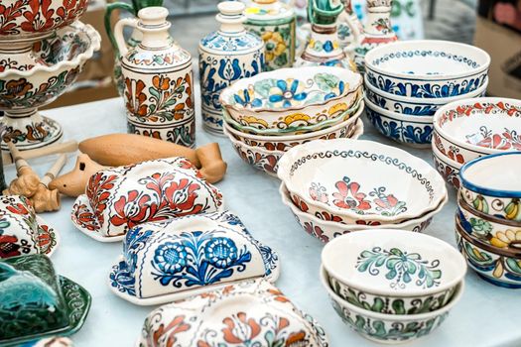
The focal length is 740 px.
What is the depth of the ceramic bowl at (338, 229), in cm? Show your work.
Endpoints: (279, 190), (447, 201)
Physical size: about 20.8 cm
Apparent size = sqrt((447 - 279)^2 + (201 - 190)^2) = 168 px
Distance from the camera = focal length * physical size / apparent size = 740 * 20.8 / 168 = 91.6 cm
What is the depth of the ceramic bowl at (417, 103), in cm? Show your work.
Endpoints: (364, 93), (484, 93)
Physical size: about 19.3 cm
Apparent size = 484 - 364 = 120 px
Distance from the camera = focal length * physical size / apparent size = 740 * 19.3 / 120 = 119.0 cm
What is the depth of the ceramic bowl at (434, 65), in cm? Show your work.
Endpoints: (364, 67), (489, 67)
Physical size: about 21.9 cm
Apparent size = 489 - 364 = 125 px
Distance from the camera = focal length * physical size / apparent size = 740 * 21.9 / 125 = 129.6 cm
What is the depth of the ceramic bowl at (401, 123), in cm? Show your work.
Endpoints: (366, 115), (432, 135)
Physical size: about 11.2 cm
Apparent size = sqrt((432 - 366)^2 + (135 - 115)^2) = 69 px
Distance from the camera = focal length * physical size / apparent size = 740 * 11.2 / 69 = 120.1 cm
